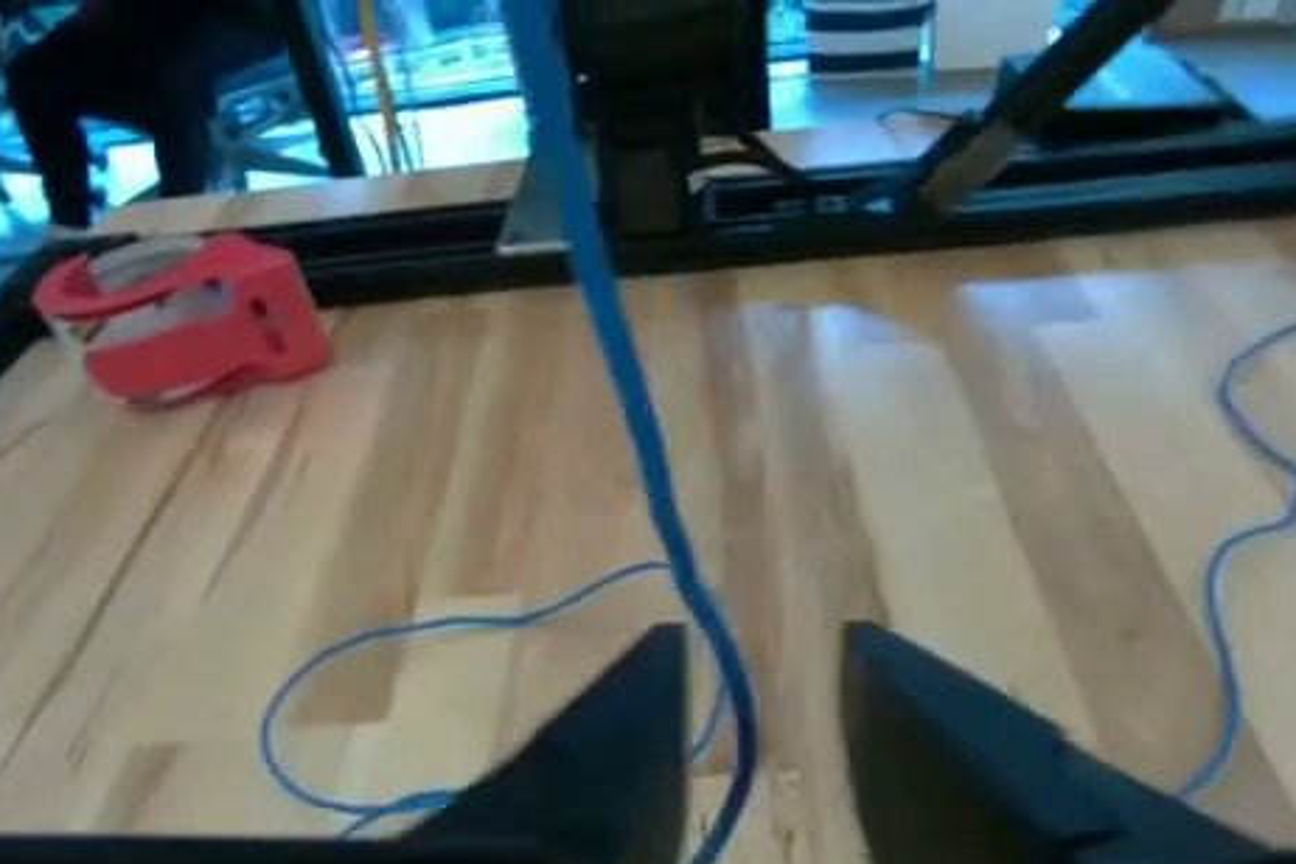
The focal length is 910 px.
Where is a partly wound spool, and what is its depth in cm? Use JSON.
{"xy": [183, 312], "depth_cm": 42.5}
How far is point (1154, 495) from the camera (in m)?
0.335
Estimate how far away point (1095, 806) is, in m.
0.062
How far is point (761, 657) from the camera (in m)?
0.300
